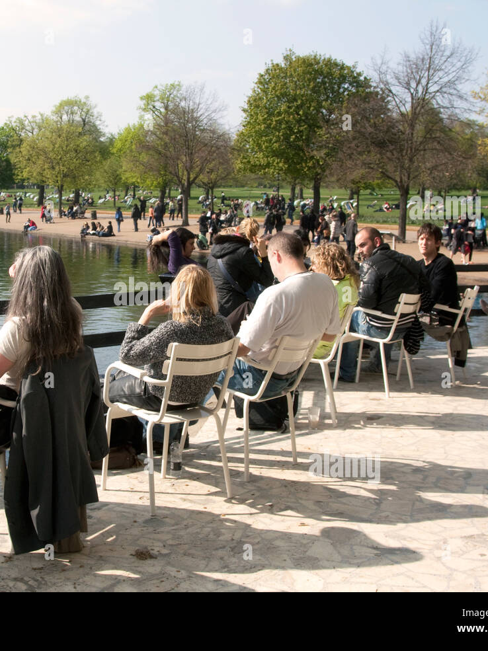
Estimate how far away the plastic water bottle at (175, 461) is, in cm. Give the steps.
Endpoints: (174, 440), (175, 477)
Physical span ≈ 25.1 cm
Span in the image = √((175 - 174)² + (477 - 440)²) = 37 px
Focal length ≈ 800 px
Depth = focal length · physical span / span in the image = 800 · 25.1 / 37 = 542.7 cm
